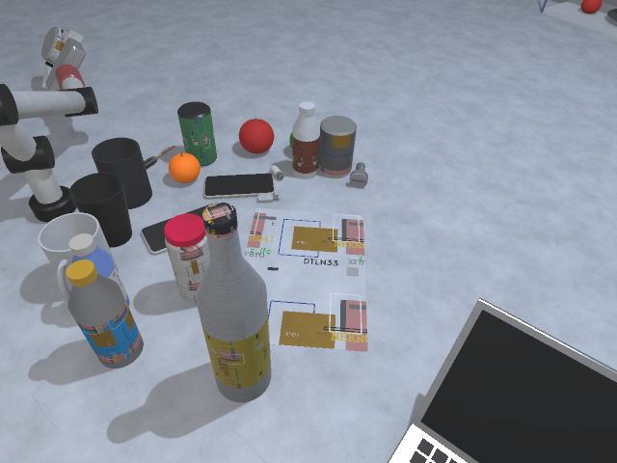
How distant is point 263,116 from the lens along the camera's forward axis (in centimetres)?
110.0

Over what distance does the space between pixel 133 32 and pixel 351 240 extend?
1.184 m

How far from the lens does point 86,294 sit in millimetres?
505

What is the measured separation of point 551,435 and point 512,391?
0.186 feet

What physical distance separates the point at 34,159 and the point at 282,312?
1.586 ft

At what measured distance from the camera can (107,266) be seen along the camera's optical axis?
1.963ft

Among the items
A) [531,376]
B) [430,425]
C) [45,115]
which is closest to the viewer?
[531,376]

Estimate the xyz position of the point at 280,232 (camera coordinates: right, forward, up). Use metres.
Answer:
(-0.053, 0.799, -0.003)

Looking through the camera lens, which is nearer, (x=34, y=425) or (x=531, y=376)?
(x=531, y=376)

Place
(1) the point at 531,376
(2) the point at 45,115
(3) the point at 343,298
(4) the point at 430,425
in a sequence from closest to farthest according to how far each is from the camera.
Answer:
(1) the point at 531,376
(4) the point at 430,425
(3) the point at 343,298
(2) the point at 45,115

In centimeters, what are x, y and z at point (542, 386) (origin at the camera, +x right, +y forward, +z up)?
(25.2, 46.5, -16.6)

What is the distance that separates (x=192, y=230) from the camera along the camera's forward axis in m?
0.592

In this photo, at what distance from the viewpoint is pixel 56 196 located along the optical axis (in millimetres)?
787

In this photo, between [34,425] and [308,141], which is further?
[308,141]

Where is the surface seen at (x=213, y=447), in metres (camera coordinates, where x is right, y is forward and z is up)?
(-0.116, 0.529, -0.264)

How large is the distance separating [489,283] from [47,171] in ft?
2.576

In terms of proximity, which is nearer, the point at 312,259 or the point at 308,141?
the point at 312,259

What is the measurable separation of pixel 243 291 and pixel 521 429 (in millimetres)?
344

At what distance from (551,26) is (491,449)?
1703mm

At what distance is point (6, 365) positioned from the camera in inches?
23.50

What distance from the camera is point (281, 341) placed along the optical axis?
0.636 meters

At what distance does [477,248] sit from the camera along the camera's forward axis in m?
0.788

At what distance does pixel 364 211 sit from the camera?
2.788ft
